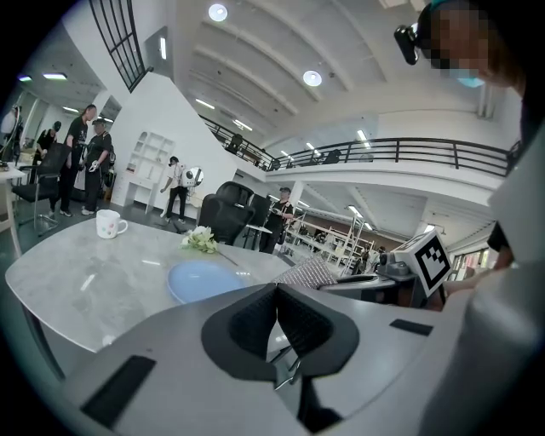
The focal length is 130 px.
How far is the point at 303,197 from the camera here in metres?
5.36

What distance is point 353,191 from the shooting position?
3.45m

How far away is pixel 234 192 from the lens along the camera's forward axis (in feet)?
3.31

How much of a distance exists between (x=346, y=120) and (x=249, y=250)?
4.93 metres

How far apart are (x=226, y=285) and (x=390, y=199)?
4479 mm

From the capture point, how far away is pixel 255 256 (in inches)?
32.50

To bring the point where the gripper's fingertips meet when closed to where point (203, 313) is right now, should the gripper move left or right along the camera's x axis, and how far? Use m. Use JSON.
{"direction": "left", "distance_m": 0.045}

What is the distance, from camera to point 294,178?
4.23 m

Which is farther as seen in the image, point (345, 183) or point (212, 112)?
point (212, 112)

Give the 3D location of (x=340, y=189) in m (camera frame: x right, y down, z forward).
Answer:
(2.132, -1.050, 3.909)

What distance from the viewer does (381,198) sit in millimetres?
3237

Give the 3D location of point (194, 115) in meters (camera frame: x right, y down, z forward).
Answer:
(-2.220, -2.920, 2.591)

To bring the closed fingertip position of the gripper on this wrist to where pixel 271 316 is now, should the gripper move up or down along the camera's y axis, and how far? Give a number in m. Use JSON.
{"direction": "down", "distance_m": 0.025}

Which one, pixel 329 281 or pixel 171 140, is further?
pixel 171 140

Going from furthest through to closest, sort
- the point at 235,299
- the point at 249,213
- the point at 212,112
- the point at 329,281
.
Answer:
1. the point at 212,112
2. the point at 249,213
3. the point at 329,281
4. the point at 235,299

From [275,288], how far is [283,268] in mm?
746

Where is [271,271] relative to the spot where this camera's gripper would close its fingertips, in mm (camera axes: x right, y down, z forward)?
(-31, 229, 589)

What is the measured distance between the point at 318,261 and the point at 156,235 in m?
0.75

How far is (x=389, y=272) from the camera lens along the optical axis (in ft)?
0.48

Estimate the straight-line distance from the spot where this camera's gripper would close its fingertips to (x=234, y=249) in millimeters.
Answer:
753

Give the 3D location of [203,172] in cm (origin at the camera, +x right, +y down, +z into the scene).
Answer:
(-198.2, -136.0, 317.8)

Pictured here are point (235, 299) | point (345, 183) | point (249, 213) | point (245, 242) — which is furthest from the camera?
point (345, 183)

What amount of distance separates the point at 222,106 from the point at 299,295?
20.929ft

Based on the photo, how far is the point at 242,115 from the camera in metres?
4.46

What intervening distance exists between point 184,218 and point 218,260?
10.265 ft

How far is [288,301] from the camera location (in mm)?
88

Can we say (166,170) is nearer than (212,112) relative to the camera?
Yes
